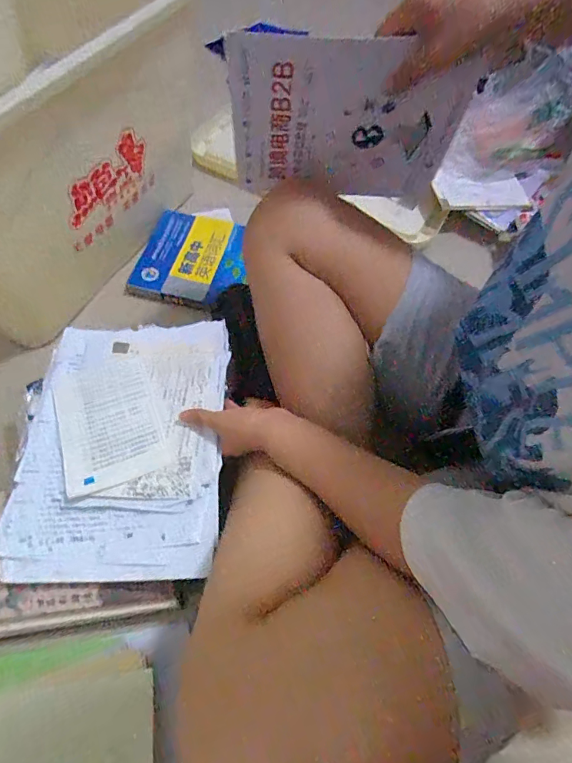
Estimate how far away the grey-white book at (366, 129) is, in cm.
44.3
